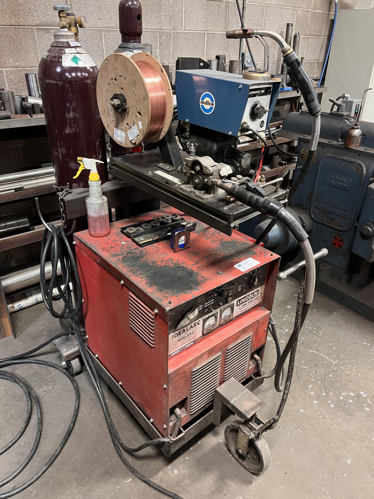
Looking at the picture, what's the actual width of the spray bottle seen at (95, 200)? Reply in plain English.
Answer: Somewhere near 0.07 meters.
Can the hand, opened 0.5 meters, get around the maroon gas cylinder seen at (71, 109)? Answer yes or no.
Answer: yes
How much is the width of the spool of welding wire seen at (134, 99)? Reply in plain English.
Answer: 0.28 meters
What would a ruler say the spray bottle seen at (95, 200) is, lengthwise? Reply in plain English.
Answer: My estimate is 0.27 meters.
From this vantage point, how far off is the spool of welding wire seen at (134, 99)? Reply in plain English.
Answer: Maybe 1.57 meters.
